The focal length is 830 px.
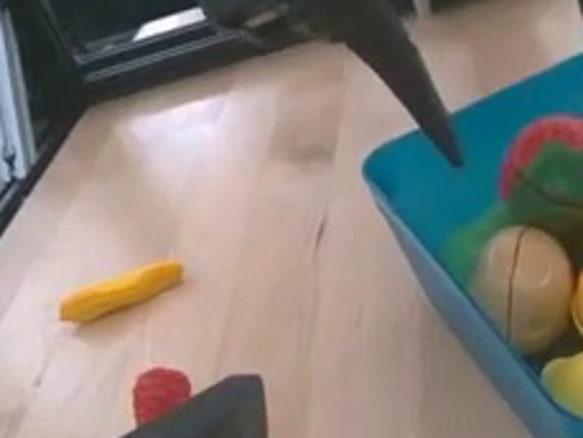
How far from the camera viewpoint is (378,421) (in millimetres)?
317

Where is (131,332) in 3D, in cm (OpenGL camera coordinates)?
(-7.9, -5.8, -43.9)

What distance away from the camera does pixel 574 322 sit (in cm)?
29.3

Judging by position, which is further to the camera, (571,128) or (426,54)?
(426,54)

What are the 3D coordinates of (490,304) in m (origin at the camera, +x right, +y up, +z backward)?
(0.071, -0.030, -0.292)

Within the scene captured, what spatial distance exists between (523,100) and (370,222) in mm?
116

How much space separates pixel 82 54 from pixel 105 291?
373mm

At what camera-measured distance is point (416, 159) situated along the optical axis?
349 mm

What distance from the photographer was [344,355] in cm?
35.9

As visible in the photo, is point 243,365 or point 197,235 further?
point 197,235

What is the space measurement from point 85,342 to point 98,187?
189 mm

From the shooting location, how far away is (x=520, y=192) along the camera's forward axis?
311 millimetres

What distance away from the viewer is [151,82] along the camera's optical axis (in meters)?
0.754

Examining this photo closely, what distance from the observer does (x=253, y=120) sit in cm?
61.5

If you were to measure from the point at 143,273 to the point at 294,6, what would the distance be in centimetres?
20.0

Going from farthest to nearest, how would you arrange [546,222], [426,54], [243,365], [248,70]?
[248,70]
[426,54]
[243,365]
[546,222]

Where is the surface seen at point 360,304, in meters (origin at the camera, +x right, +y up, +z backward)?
(0.032, -0.039, -0.384)

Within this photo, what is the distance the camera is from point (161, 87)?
2.462 ft

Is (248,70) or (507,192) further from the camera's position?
(248,70)

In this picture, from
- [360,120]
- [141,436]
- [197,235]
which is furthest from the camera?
[360,120]

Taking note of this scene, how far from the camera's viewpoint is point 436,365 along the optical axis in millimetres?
330

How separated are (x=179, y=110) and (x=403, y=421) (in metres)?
0.426

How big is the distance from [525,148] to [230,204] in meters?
0.238
